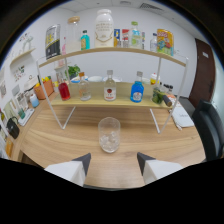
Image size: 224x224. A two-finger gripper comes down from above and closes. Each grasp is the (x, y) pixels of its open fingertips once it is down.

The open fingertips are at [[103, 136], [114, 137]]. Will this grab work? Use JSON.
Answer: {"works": false, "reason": "too_narrow"}

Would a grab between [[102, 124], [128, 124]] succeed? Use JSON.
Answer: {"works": false, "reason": "slips"}

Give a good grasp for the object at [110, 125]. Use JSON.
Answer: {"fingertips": [[95, 132], [123, 130]]}

